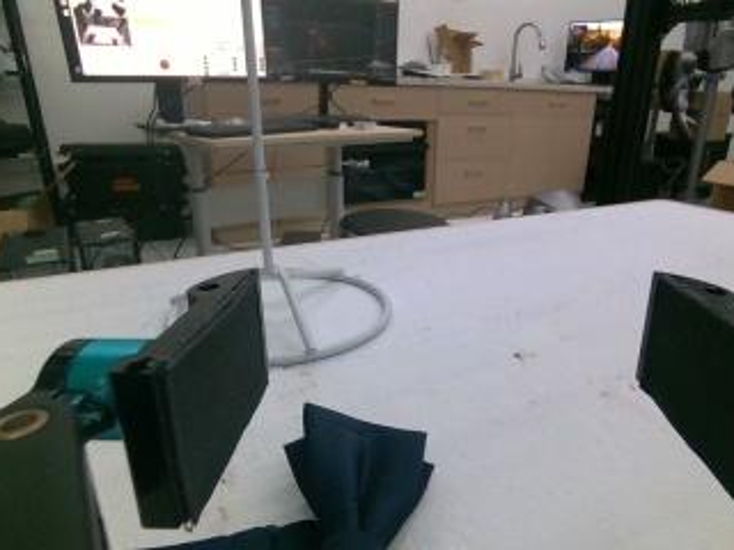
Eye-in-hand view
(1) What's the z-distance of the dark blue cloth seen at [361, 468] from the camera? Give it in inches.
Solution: 7
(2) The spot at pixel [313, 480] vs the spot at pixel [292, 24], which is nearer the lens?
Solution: spot at pixel [313, 480]
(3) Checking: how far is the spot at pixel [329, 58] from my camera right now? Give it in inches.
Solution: 74
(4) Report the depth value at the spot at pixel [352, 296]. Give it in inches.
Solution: 14
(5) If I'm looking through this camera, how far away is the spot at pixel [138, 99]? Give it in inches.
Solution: 111
